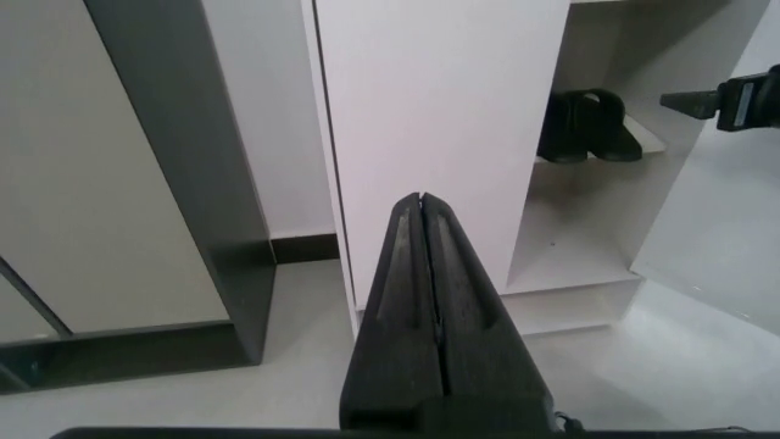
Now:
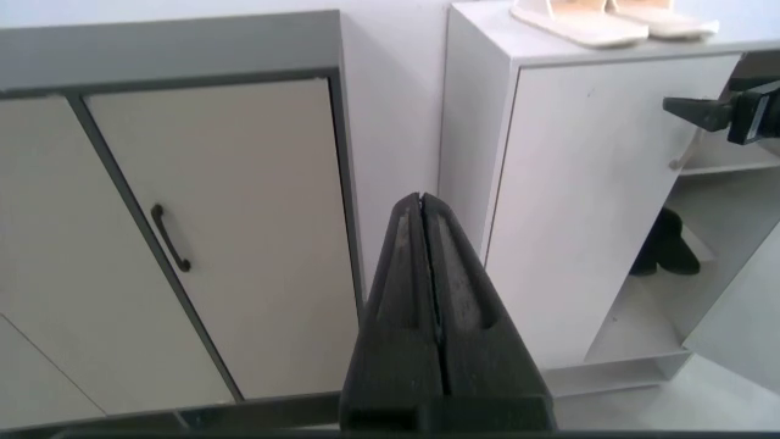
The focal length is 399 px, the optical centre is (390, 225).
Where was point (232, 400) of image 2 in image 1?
[55, 334]
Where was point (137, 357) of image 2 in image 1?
out of view
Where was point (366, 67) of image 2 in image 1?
out of view
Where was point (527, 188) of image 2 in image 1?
out of view
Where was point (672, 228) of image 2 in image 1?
[613, 113]
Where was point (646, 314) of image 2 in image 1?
[591, 237]
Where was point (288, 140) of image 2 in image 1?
out of view
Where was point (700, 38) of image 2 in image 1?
out of view
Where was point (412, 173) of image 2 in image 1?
[291, 57]
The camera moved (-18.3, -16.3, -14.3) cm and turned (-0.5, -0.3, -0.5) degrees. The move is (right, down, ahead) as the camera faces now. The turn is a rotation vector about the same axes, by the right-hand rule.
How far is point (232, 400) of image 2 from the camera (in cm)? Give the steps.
In image 1: (55, 334)
Lens distortion: small
With the camera's turn undone = (55, 334) rotated by (0.5, 0.3, 0.5) degrees = (58, 327)
Disparity in x = 58 - 232 = -174 px
Pixels from centre = 58 - 390 = -332 px
Depth = (focal length × move right - pixels from centre × move ahead) / disparity = (399 × (-18.3) - (-332) × (-14.3)) / (-174) = (-7301.7 - 4747.6) / (-174) = -12049.3 / (-174) = 69.2 cm
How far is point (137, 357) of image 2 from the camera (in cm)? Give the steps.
In image 1: out of view, so can't triangulate
Depth by eye ≈ 57.6 cm
